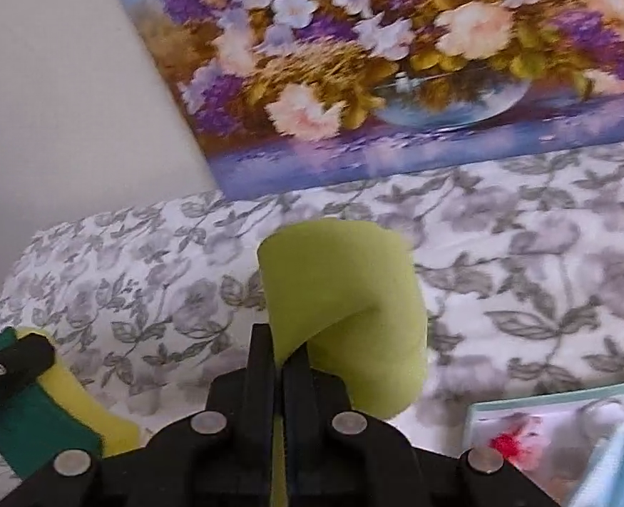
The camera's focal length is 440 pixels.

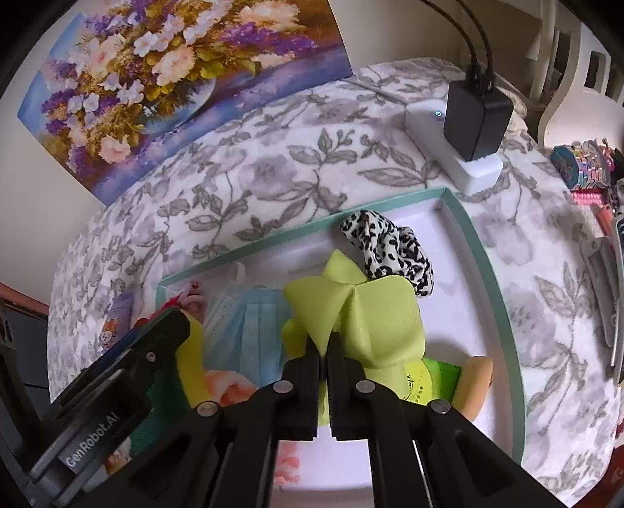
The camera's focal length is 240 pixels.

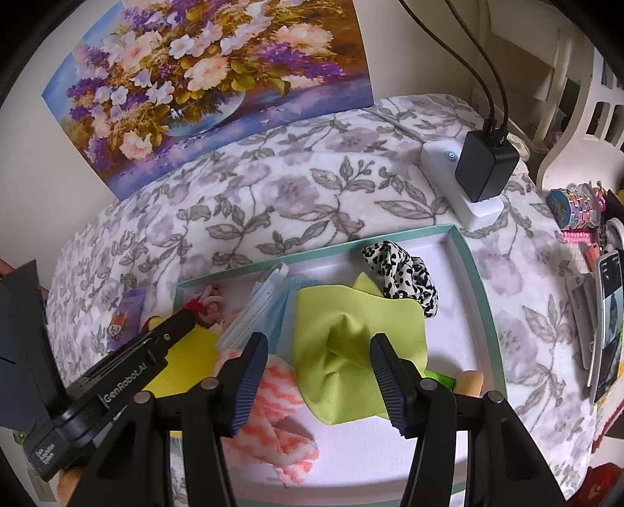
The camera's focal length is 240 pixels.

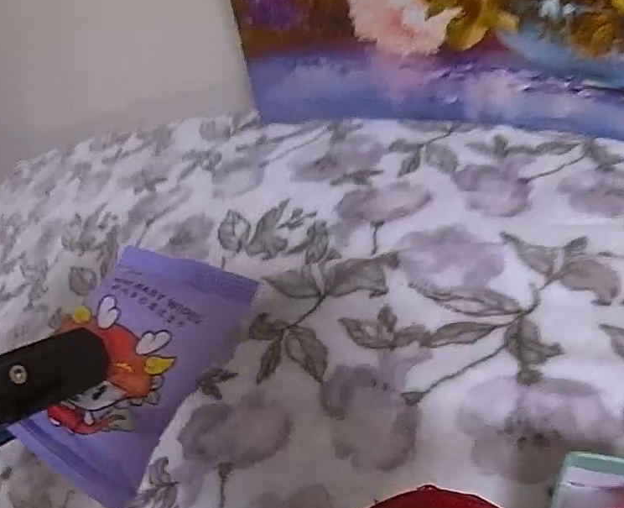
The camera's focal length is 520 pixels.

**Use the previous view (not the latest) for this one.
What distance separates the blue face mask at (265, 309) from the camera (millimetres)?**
189 millimeters

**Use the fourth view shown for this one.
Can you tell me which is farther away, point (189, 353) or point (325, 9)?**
Point (325, 9)

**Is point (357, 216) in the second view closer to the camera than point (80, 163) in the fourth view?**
Yes

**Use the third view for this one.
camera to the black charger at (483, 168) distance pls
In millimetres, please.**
156 millimeters

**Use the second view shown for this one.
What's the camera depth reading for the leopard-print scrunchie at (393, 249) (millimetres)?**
135 millimeters

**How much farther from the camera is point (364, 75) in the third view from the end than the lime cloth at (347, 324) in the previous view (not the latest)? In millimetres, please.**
177 millimeters

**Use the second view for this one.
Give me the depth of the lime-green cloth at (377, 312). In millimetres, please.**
119 millimeters

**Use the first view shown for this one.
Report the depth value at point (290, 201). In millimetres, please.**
533 millimeters

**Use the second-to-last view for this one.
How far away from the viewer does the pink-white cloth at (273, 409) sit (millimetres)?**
158 millimeters

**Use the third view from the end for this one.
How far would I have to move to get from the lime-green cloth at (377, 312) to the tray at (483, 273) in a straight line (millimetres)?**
97 millimeters

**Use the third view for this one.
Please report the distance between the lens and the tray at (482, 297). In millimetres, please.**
167 millimeters

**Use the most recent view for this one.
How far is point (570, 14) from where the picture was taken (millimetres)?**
316 millimeters

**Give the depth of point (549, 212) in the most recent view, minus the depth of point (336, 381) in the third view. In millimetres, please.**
158 millimeters

